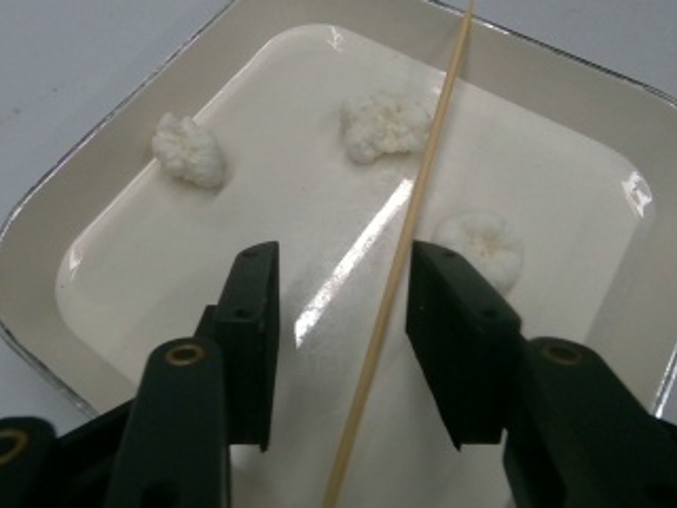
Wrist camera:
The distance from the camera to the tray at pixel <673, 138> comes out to 0.134 m.
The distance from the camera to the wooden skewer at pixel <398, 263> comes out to 0.128 m.
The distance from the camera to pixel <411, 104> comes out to 0.137 m.
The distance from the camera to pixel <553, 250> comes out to 0.132 m.
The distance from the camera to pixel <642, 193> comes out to 0.140 m.
